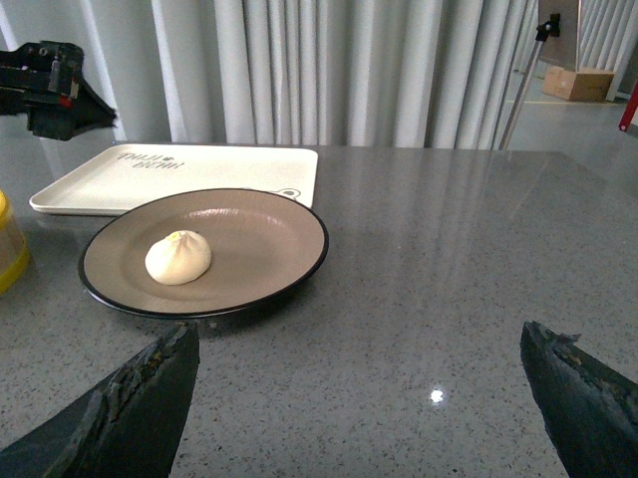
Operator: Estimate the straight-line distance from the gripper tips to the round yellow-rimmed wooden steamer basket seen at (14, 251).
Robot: around 0.433 metres
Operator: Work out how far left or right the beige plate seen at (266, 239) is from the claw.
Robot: 0.065 metres to the left
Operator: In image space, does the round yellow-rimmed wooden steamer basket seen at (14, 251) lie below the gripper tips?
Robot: no
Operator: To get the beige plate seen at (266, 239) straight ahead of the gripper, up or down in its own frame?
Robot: down
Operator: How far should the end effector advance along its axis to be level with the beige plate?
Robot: around 0.293 metres
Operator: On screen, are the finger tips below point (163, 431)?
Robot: no
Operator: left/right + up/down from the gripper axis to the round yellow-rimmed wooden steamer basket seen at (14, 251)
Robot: 0.317 metres to the left / 0.136 metres down
